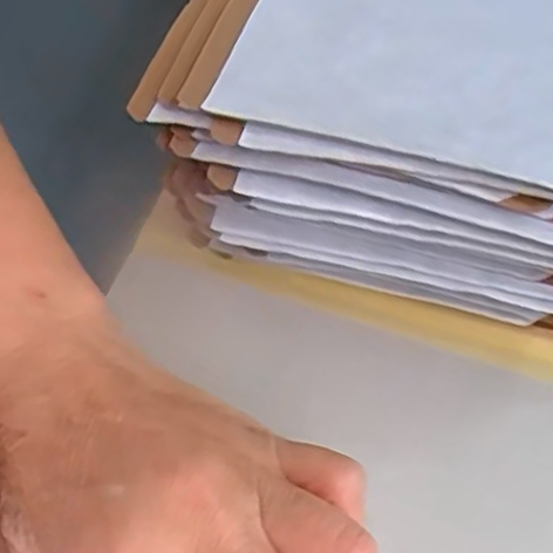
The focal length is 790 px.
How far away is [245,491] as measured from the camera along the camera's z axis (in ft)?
0.654

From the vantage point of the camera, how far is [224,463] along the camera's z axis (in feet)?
0.669

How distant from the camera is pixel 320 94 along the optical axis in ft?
0.851

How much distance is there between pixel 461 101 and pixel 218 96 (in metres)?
0.078

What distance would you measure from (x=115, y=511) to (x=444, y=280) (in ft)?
0.430

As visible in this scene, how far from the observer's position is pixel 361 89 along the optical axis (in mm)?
260

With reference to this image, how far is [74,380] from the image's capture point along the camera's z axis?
0.221m

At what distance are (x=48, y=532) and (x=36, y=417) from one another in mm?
35

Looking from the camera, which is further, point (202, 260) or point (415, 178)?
point (202, 260)

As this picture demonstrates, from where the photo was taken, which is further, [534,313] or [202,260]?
[202,260]

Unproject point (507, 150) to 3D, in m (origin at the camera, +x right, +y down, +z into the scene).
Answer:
(0.070, -0.037, 0.248)

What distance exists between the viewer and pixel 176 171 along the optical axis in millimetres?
276

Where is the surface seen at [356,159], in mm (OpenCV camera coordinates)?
(24, -35, 251)

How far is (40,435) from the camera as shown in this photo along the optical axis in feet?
0.680

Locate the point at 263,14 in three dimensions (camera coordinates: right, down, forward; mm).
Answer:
(-5, -90, 288)

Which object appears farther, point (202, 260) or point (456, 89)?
point (202, 260)

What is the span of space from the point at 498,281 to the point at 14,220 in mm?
155

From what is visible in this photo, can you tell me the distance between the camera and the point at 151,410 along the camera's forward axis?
216 mm

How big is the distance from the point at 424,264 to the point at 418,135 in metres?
0.040

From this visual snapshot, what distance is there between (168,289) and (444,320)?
0.334 ft

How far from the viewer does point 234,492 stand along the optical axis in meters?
0.197
